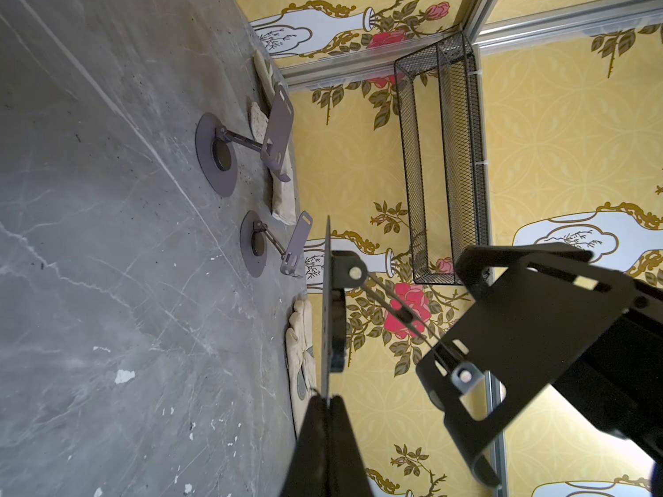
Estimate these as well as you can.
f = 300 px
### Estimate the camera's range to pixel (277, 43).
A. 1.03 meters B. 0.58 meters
B

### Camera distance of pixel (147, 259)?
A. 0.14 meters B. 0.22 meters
B

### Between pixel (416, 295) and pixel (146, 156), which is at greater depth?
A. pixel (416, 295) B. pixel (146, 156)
A

